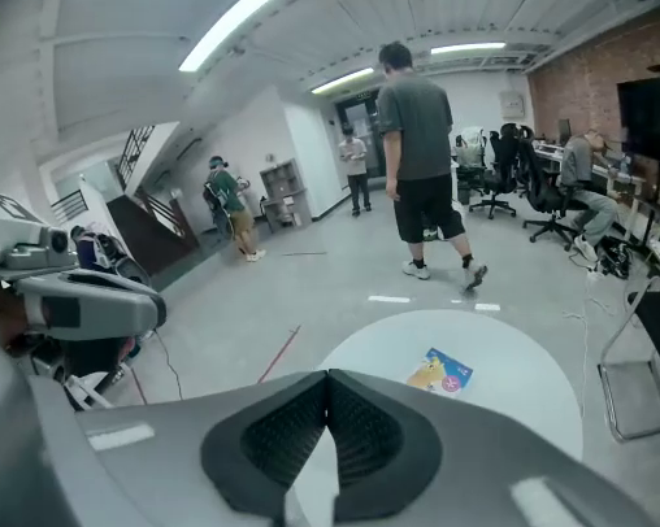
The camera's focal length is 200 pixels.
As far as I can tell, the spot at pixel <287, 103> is 3113 mm from the camera.
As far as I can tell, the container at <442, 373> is 288 mm from the camera.
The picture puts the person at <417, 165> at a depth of 1067 mm.
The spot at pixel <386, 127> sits 979 mm from the camera.
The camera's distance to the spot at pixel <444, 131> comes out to 981 mm.
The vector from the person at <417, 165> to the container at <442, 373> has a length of 1153 mm.
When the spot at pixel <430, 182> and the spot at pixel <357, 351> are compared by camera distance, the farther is the spot at pixel <430, 182>.
